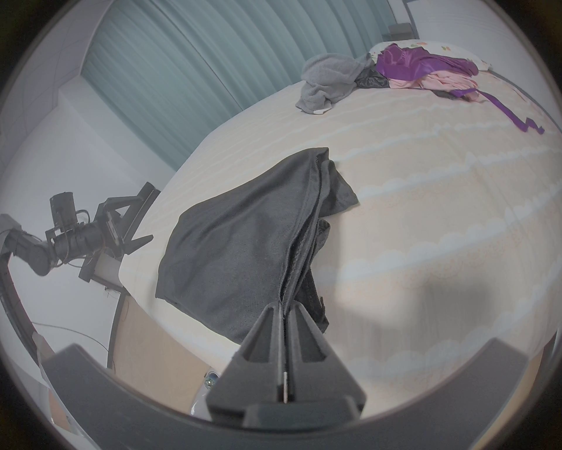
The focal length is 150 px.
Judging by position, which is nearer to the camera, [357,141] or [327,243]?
[327,243]

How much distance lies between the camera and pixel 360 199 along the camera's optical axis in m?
0.146

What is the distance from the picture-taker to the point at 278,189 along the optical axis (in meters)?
0.184

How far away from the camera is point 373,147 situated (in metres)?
0.174

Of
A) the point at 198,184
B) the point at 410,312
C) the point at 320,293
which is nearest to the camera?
the point at 410,312

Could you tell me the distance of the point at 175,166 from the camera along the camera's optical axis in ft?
6.802

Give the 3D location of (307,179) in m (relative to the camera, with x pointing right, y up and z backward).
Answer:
(0.030, 0.051, -0.166)

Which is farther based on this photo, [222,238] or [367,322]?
[222,238]

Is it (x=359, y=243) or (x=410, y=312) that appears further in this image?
(x=359, y=243)

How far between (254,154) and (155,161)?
259.5 cm

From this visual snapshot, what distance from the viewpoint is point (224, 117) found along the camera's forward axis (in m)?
1.422

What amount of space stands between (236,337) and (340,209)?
6.16 inches

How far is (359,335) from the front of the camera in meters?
0.087

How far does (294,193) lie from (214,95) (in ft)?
5.965

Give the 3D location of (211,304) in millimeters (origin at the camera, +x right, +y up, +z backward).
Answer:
(-75, -85, -144)

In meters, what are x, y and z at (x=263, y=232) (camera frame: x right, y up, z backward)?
(-0.018, -0.008, -0.161)

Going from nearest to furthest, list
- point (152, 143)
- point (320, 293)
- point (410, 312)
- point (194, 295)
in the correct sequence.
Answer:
point (410, 312) < point (320, 293) < point (194, 295) < point (152, 143)

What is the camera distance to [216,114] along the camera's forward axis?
4.549 ft

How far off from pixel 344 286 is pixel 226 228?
0.154 m

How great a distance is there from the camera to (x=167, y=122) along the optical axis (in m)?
1.429

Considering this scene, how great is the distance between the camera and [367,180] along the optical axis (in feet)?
0.504

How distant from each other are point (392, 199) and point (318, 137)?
187mm

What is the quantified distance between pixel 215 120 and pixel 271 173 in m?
1.861
